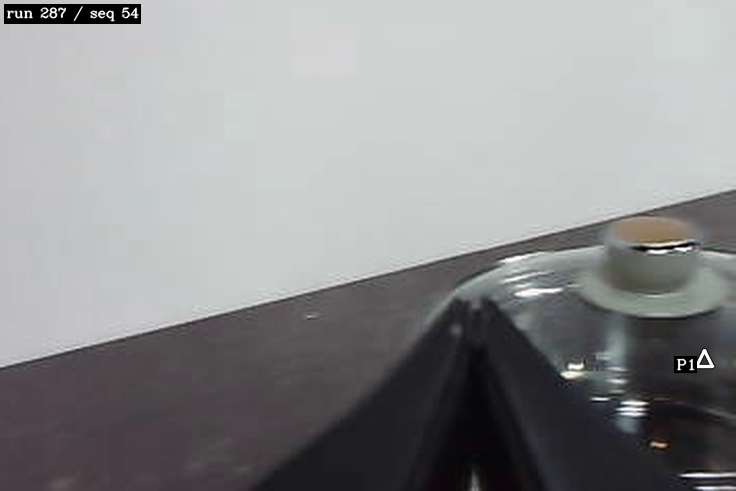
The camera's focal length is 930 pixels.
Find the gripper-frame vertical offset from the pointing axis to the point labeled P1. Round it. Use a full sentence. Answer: In the end effector frame, the vertical misalignment between the approach axis and the point labeled P1 is 9 in down.
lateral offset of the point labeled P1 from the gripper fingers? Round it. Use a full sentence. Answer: The lateral offset of the point labeled P1 from the gripper fingertips is 5 in right.
